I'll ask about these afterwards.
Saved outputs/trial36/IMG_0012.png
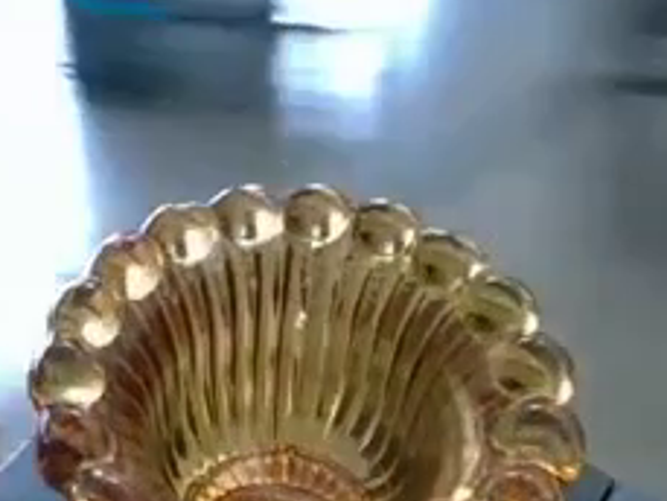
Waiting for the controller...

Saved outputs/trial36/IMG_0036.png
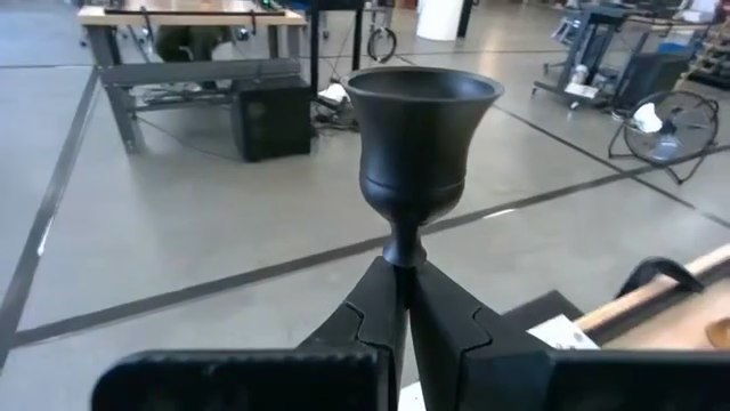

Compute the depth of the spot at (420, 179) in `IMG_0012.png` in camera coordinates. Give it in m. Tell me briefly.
Roughly 2.96 m from the viewpoint.

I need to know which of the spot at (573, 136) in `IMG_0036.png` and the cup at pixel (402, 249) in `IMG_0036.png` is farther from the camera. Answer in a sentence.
The farther one is the spot at (573, 136) in `IMG_0036.png`.

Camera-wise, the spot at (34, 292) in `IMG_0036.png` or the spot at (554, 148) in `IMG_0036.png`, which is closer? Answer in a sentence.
I'd say the spot at (34, 292) in `IMG_0036.png`.

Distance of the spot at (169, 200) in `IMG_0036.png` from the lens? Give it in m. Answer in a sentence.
The spot at (169, 200) in `IMG_0036.png` sits about 2.05 m away.

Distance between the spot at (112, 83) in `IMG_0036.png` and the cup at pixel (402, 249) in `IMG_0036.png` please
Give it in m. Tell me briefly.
~2.66 m

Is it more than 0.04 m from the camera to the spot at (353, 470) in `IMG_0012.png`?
Yes

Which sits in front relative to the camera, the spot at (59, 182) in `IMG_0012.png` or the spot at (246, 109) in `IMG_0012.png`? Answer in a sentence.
The closer one is the spot at (59, 182) in `IMG_0012.png`.

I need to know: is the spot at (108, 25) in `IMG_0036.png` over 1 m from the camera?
Yes

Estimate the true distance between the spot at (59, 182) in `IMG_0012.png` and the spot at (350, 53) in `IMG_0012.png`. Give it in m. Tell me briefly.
About 1.31 m, straight-line.

